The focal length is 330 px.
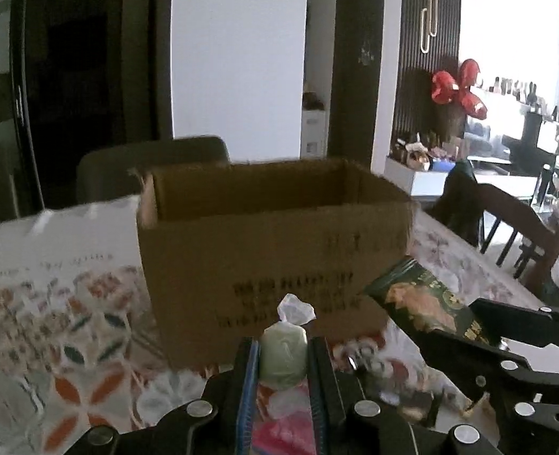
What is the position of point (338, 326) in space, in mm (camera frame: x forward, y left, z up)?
(303, -57, -94)

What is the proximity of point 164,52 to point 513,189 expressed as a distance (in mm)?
3299

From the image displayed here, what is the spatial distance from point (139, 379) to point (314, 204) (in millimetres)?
278

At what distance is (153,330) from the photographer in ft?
1.068

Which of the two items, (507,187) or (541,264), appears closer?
(541,264)

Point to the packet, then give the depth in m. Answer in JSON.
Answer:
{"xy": [425, 300], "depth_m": 0.155}

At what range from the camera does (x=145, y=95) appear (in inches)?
53.13

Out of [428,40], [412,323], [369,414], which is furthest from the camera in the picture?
[428,40]

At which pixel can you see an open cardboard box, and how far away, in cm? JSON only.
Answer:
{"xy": [276, 252], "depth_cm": 24.3}

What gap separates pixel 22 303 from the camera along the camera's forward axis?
346mm

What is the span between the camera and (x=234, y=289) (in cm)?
24.8

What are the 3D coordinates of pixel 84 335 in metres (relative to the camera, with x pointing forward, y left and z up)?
(0.308, 0.222, -0.115)

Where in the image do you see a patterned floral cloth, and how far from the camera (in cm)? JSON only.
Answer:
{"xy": [20, 339], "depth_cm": 28.7}

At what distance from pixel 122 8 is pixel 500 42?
3297 mm

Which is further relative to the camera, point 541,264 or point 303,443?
point 541,264

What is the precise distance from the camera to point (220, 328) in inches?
10.38

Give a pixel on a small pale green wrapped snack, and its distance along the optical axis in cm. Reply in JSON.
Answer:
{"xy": [284, 355], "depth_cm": 11.7}

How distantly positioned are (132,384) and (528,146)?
410.9cm

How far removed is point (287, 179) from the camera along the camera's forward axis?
375 mm

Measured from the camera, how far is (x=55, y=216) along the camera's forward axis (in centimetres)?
60.5

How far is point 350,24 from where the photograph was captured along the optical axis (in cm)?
290.9
